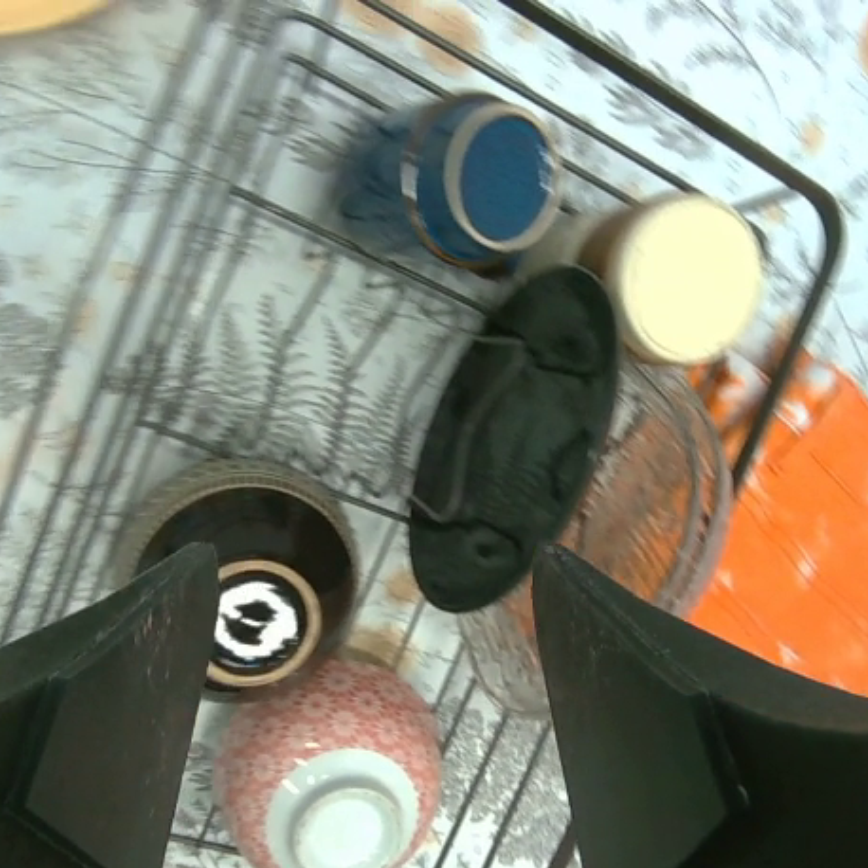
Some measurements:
Operator: How far should I advance the hand so its fingertips are level with the dish rack seen at [298, 349]?
Robot: 7.6in.
Operator: What's the sideways correction so the jaws line up with the dark blue mug seen at [450, 179]?
Robot: Right: 1.0in.
Operator: Report the distance the dark blue mug seen at [450, 179] lies ahead of the fingertips along the gripper's heading.
Robot: 6.3in.
Operator: Which side would I find the dish rack seen at [298, 349] on relative to my fingers, left or right?
Robot: Left.
